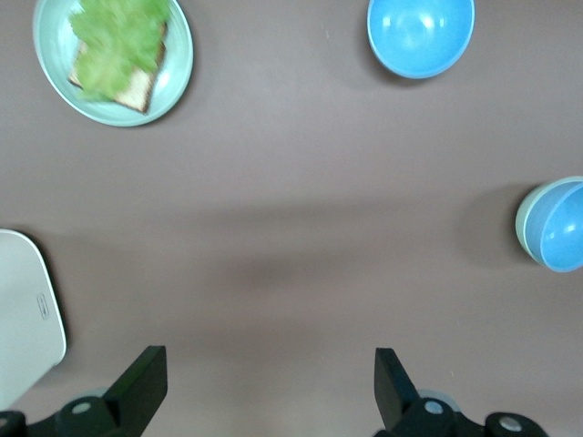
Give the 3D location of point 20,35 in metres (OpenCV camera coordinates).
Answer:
(-0.368, -0.251, 0.472)

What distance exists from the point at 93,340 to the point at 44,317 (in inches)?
3.53

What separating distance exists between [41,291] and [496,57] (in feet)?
2.42

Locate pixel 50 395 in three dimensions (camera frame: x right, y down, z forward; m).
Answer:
(-0.417, 0.296, 0.598)

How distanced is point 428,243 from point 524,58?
0.29 m

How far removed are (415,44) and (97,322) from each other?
641 millimetres

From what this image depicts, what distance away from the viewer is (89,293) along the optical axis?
558 mm

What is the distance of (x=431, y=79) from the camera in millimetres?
499

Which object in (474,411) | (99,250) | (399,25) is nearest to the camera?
(399,25)

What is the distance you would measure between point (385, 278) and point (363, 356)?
145mm

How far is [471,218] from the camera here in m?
0.55

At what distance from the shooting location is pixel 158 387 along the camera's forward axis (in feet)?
0.47

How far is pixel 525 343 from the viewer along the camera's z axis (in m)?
0.60

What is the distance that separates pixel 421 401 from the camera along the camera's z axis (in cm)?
10.9

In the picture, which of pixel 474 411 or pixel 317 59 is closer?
pixel 317 59

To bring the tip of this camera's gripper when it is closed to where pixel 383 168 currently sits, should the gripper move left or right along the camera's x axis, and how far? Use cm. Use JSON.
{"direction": "right", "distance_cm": 14.2}

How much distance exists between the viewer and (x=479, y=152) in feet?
1.72

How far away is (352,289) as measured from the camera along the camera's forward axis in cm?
56.6

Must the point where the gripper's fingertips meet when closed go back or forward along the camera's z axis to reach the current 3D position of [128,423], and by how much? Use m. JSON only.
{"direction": "back", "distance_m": 0.048}

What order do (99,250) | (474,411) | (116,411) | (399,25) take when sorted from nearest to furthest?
1. (116,411)
2. (399,25)
3. (99,250)
4. (474,411)

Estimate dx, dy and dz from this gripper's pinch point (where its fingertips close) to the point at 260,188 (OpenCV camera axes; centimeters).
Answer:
(-3.9, -11.2, 36.3)

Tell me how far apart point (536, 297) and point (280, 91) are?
53.1 centimetres

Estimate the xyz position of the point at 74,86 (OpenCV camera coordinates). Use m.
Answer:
(-0.297, -0.183, 0.472)

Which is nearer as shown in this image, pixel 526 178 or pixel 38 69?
pixel 38 69

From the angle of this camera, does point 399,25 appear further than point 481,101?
No

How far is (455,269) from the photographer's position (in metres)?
0.56

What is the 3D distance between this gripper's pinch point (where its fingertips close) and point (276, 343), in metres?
0.45
